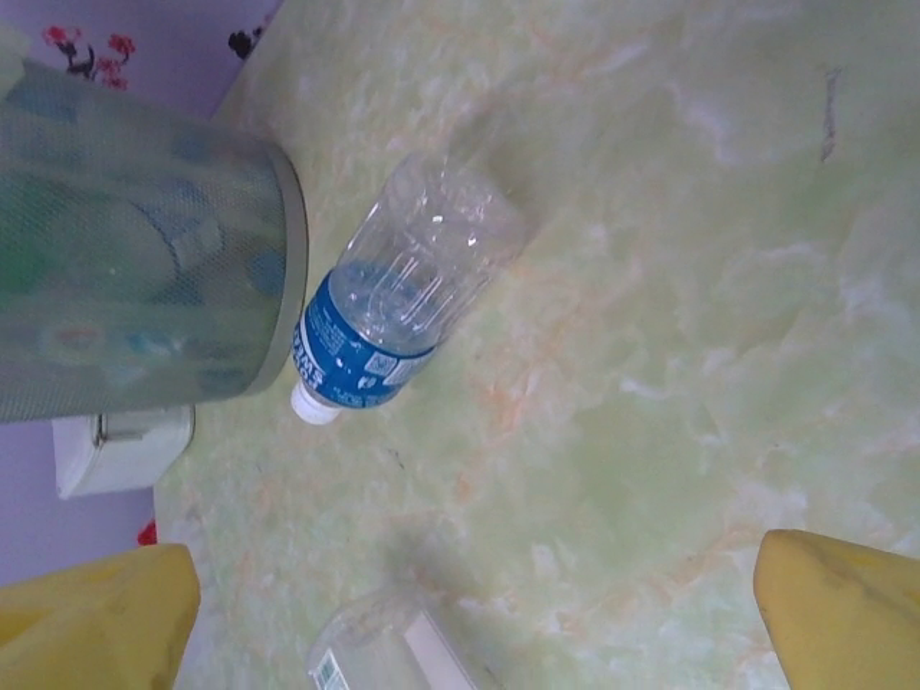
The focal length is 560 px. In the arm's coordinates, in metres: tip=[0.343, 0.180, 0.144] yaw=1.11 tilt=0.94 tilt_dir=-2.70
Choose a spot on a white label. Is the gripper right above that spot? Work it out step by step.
White label: pixel (327, 669)
Going straight down, the gripper lands at: (769, 476)
Offset right in the image ≈ -0.175 m
Offset up in the image ≈ -0.097 m
Image right, in the arm's axes = (cos(yaw), sin(yaw)) = (cos(1.11), sin(1.11)) = (0.445, 0.896)
Image up, in the arm's axes = (-sin(yaw), cos(yaw)) = (-0.896, 0.445)
Move = offset right × image right + offset up × image up = -0.175 × (0.445, 0.896) + (-0.097) × (-0.896, 0.445) = (0.009, -0.200) m
New position = tip + move = (0.343, 0.180) + (0.009, -0.200) = (0.352, -0.020) m
Distance to move = √(0.009² + (-0.200)²) = 0.200 m
Lined up (within 0.02 m)? 0.200 ≥ 0.02, so no
